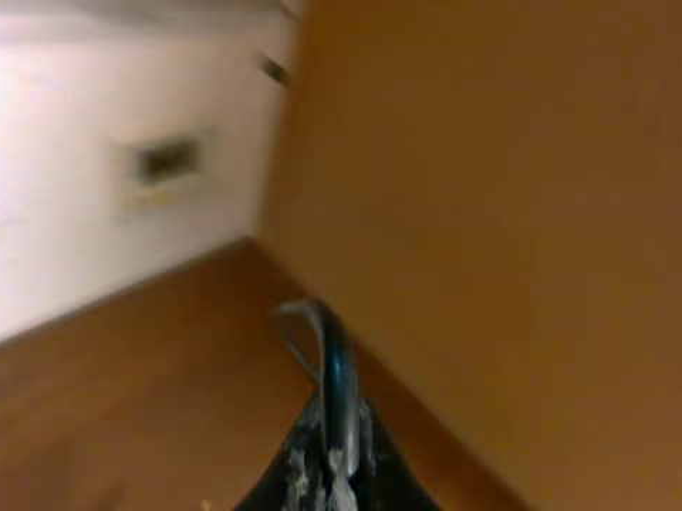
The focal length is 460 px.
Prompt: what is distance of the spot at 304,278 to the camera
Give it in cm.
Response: 77.4cm.

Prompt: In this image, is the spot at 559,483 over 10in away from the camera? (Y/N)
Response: Y.

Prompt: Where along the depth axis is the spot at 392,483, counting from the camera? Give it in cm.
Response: 6.0cm.

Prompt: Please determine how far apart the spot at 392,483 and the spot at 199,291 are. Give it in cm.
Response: 68.8cm.

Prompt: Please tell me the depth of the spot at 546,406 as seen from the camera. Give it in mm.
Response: 552mm.

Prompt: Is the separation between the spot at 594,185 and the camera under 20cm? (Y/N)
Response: N.

